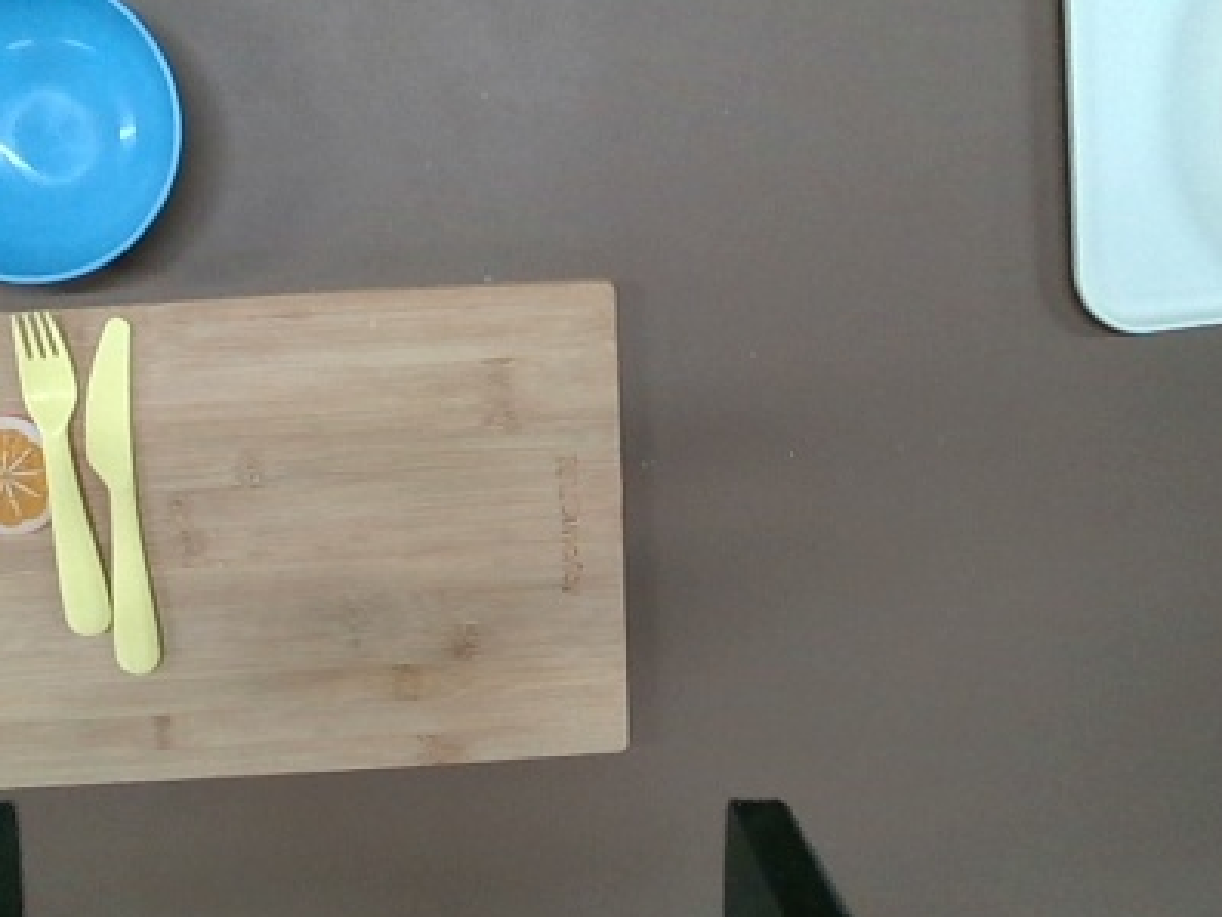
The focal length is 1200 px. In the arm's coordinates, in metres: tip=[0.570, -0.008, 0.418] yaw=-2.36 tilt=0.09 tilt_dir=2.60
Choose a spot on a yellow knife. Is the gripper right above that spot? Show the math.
Yellow knife: pixel (109, 406)
Going straight down, the gripper lands at: (410, 357)
Gap right in the picture ≈ -0.143 m
Gap up in the picture ≈ -0.019 m
Picture right, in the arm's axes = (cos(yaw), sin(yaw)) = (cos(-2.36), sin(-2.36)) = (-0.710, -0.704)
Picture up, in the arm's axes = (-sin(yaw), cos(yaw)) = (0.704, -0.710)
Move = gap right × picture right + gap up × picture up = -0.143 × (-0.710, -0.704) + (-0.019) × (0.704, -0.710) = (0.088, 0.114) m
New position = tip + move = (0.570, -0.008) + (0.088, 0.114) = (0.658, 0.106) m
Distance to move = √(0.088² + 0.114²) = 0.144 m
Lined up (within 0.02 m)? 0.144 ≥ 0.02, so no
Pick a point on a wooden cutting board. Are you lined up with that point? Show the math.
Wooden cutting board: pixel (384, 470)
Going straight down, the gripper lands at: (410, 357)
Gap right in the picture ≈ -0.014 m
Gap up in the picture ≈ -0.054 m
Picture right, in the arm's axes = (cos(yaw), sin(yaw)) = (cos(-2.36), sin(-2.36)) = (-0.710, -0.704)
Picture up, in the arm's axes = (-sin(yaw), cos(yaw)) = (0.704, -0.710)
Move = gap right × picture right + gap up × picture up = -0.014 × (-0.710, -0.704) + (-0.054) × (0.704, -0.710) = (-0.028, 0.048) m
New position = tip + move = (0.570, -0.008) + (-0.028, 0.048) = (0.542, 0.040) m
Distance to move = √((-0.028)² + 0.048²) = 0.056 m
Lined up (within 0.02 m)? 0.056 ≥ 0.02, so no
